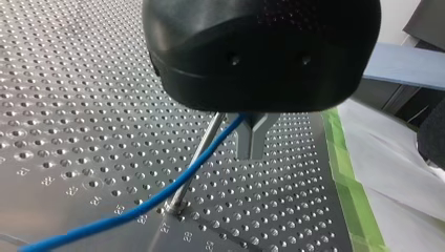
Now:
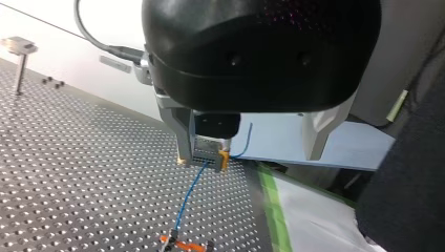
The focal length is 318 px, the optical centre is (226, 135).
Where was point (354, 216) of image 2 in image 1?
[415, 139]
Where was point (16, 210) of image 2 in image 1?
[85, 65]
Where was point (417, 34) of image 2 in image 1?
out of view
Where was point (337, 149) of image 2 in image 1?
[407, 69]
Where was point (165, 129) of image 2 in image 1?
hidden
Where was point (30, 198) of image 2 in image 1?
[98, 60]
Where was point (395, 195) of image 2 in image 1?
out of view
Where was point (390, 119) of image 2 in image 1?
out of view
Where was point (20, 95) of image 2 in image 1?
out of view
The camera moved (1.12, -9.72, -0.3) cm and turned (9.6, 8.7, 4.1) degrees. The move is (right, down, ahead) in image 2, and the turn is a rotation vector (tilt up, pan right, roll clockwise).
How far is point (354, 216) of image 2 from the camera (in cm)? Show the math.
Match in image 1: (415, 139)
Lens distortion: small
With the camera's turn undone = (415, 139) rotated by (-9.6, -8.7, -4.1) degrees = (358, 180)
Parallax in y = 180 - 216 = -36 px
Pixels from centre = 180 - 135 = 45 px
Depth = (focal length * move down - pixels from centre * move ahead) / parallax = (318 * (-9.72) - 45 * (-0.3)) / (-36) = (-3090.96 - (-13.5)) / (-36) = -3077.46 / (-36) = 85.5 cm
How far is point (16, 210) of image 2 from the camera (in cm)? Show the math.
Match in image 1: (85, 65)
Lens distortion: small
With the camera's turn undone = (85, 65) rotated by (-9.6, -8.7, -4.1) degrees = (23, 128)
Parallax in y = 128 - 210 = -82 px
Pixels from centre = 128 - 135 = -7 px
Depth = (focal length * move down - pixels from centre * move ahead) / parallax = (318 * (-9.72) - (-7) * (-0.3)) / (-82) = (-3090.96 - 2.1) / (-82) = -3093.06 / (-82) = 37.7 cm
